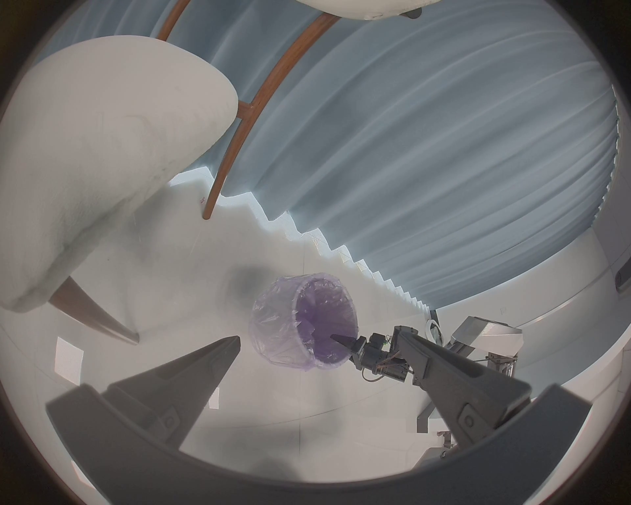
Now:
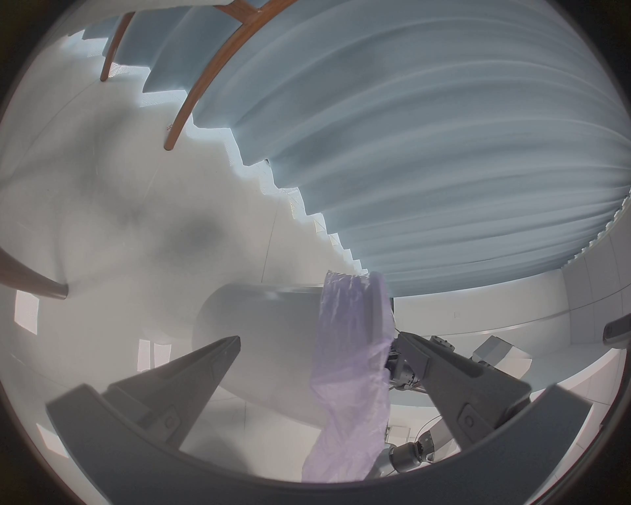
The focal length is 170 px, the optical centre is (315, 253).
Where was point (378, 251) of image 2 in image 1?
[405, 266]
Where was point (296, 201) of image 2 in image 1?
[319, 240]
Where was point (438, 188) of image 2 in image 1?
[442, 194]
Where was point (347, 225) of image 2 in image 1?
[370, 250]
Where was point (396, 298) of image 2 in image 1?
[439, 309]
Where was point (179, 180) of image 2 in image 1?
[220, 242]
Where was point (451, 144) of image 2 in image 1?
[438, 153]
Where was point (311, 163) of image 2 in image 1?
[324, 206]
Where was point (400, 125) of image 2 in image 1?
[388, 155]
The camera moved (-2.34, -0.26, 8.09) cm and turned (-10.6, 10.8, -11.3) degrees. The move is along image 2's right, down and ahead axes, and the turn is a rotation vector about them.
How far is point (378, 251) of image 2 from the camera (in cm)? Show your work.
Same point in image 1: (405, 266)
Lens distortion: too large to triangulate
Depth by eye ≈ 112.0 cm
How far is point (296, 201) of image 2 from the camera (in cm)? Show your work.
Same point in image 1: (319, 240)
Lens distortion: small
Without the rotation = (319, 240) rotated by (10.6, -10.8, 11.3) degrees = (292, 205)
Parallax in x = 292 - 296 = -4 px, too small to triangulate
Depth by eye ≈ 78.8 cm
